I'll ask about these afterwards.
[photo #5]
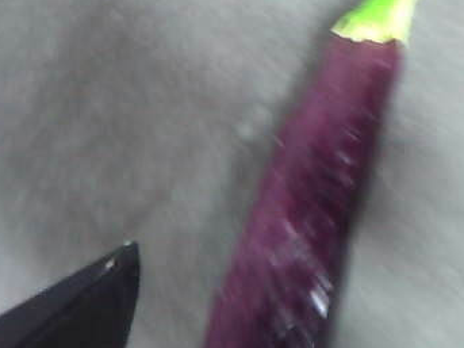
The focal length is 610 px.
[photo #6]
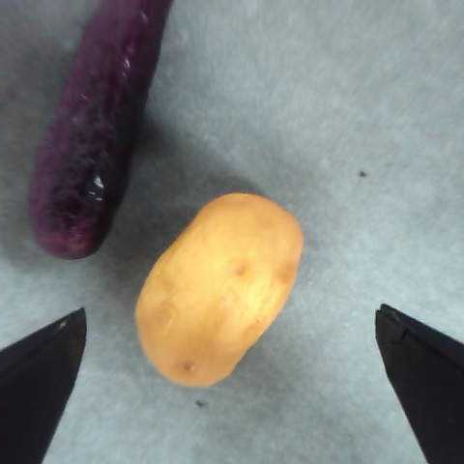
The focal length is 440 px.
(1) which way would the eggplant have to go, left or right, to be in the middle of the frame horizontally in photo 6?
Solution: Right
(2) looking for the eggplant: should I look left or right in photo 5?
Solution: Right
